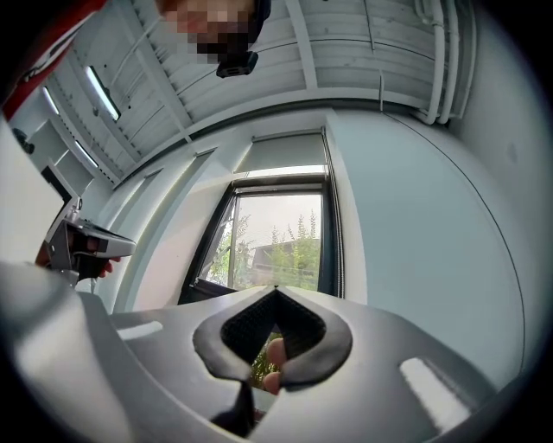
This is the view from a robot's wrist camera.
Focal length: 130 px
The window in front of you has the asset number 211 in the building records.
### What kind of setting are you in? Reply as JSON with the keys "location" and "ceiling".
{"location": "indoor room", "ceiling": "white with exposed beams"}

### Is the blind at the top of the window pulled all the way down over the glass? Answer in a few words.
No, it isn't.

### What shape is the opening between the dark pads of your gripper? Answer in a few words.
Roughly a diamond

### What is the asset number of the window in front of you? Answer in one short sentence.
The window's asset number is 211.

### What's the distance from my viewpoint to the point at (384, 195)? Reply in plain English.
As far as I can tell, the point at (384, 195) is 13.8 inches from the camera.

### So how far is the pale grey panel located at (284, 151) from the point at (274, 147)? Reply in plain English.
The direct distance between the pale grey panel located at (284, 151) and the point at (274, 147) works out to 6.4 inches.

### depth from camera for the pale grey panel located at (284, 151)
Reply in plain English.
The pale grey panel located at (284, 151) has a depth from the camera of 40.9 inches.

